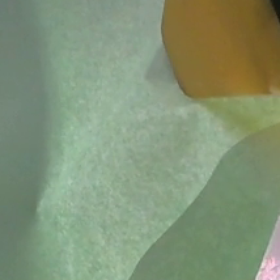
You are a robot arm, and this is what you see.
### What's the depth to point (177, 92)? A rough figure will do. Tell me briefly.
Maybe 148 millimeters.

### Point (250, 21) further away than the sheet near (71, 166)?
no

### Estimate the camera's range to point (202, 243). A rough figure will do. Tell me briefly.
Roughly 141 millimeters from the viewpoint.

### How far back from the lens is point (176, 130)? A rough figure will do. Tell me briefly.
146 millimeters.

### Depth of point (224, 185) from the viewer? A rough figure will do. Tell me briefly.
Looks like 147 millimeters.

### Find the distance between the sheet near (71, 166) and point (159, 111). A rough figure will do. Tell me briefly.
Around 29 millimeters.

